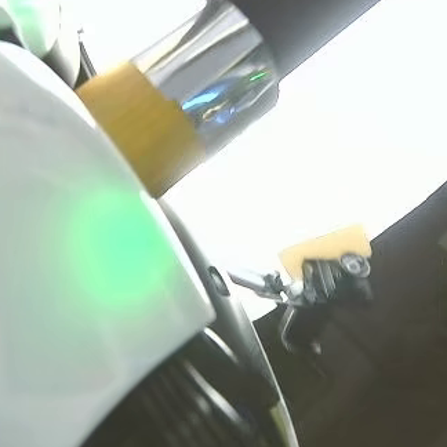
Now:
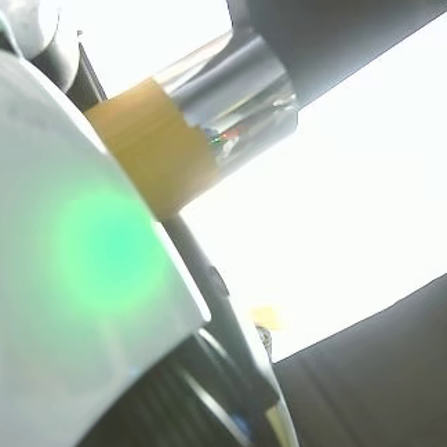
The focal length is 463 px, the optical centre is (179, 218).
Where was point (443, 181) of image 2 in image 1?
out of view
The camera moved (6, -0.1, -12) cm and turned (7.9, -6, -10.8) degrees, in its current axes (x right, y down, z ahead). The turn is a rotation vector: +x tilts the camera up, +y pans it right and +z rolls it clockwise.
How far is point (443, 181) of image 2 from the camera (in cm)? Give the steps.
Match in image 1: out of view, so can't triangulate
Depth: about 59.2 cm
